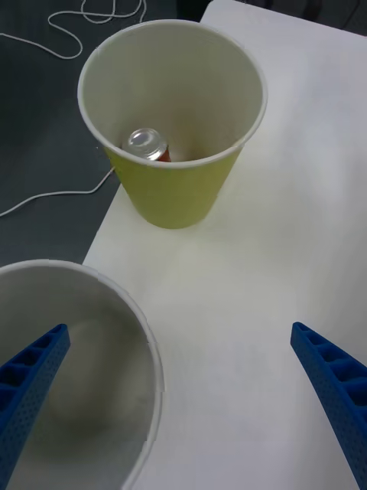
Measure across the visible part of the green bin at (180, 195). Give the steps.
Real size ≈ 21.8 cm
Edges: (131, 27), (223, 183)
Size in the image = √((223 - 131)² + (183 - 27)²) = 181 px
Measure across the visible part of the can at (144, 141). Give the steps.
Real size ≈ 5.1 cm
Edges: (128, 137), (167, 149)
Size in the image = √((167 - 128)² + (149 - 137)²) = 41 px
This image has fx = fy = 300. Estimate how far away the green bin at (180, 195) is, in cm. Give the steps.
Distance = focal length · real size / size in the image = 300 · 21.8 / 181 = 36.1 cm
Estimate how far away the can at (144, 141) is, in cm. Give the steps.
Distance = focal length · real size / size in the image = 300 · 5.1 / 41 = 37.3 cm
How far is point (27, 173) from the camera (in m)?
1.450
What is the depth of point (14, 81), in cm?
166.1
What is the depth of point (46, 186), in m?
1.428
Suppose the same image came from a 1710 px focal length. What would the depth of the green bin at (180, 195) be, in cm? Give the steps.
Distance = focal length · real size / size in the image = 1710 · 21.8 / 181 = 206.0 cm
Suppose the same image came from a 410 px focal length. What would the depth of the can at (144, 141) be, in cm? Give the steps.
Distance = focal length · real size / size in the image = 410 · 5.1 / 41 = 51.0 cm
